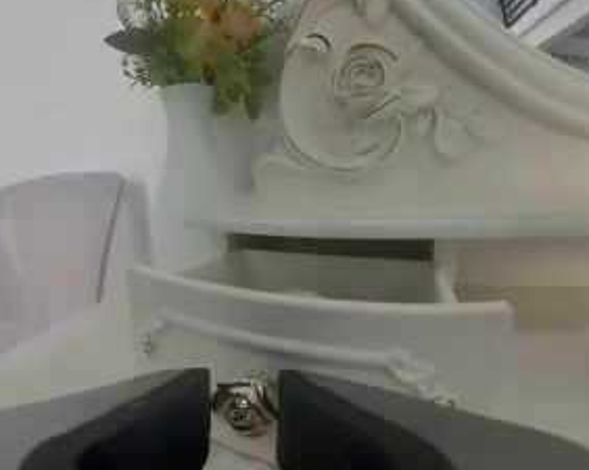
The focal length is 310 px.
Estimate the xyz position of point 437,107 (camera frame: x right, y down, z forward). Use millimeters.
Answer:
(129, -111, 259)

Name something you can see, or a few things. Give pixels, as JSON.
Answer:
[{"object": "drawer knob", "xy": [247, 408]}]

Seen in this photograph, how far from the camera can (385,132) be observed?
0.274 metres

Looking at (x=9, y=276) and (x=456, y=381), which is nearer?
(x=456, y=381)

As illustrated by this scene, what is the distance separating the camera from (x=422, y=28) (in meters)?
0.236

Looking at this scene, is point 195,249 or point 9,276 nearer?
point 195,249

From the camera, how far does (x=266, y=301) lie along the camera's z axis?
0.112 metres

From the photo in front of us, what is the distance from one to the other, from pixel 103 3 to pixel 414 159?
19.28 inches

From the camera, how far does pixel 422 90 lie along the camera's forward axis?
0.845 feet

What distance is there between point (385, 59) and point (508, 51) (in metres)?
0.107

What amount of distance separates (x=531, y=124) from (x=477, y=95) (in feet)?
0.184

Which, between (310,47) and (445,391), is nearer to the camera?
(445,391)

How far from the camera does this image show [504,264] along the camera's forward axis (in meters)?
0.273

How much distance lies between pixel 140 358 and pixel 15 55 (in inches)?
27.11

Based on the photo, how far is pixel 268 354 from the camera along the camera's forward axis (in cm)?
11.5

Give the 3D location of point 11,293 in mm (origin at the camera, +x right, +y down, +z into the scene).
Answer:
(-527, 121, 451)

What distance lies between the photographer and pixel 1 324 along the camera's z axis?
0.460 metres

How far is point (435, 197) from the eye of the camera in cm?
28.1
